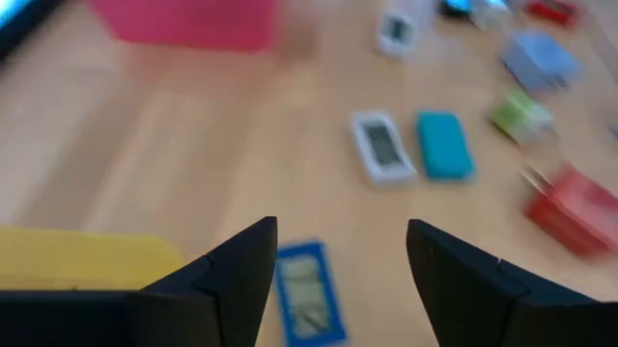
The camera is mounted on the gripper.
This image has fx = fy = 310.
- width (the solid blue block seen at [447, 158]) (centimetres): 3.8
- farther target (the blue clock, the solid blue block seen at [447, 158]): solid blue block
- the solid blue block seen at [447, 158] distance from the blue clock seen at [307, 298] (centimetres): 15.1
